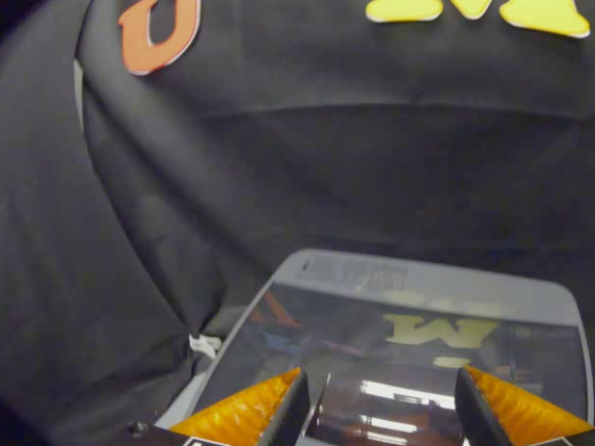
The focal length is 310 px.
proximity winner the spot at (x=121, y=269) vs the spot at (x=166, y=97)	the spot at (x=166, y=97)
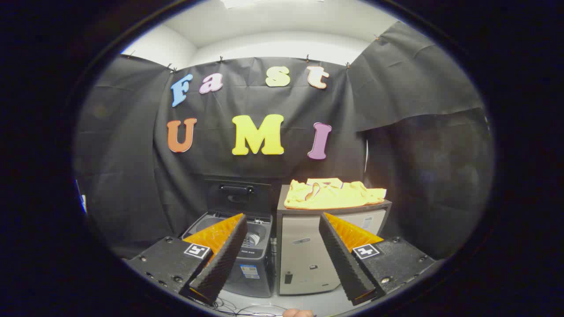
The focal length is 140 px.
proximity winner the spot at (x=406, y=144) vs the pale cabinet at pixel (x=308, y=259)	the pale cabinet at pixel (x=308, y=259)
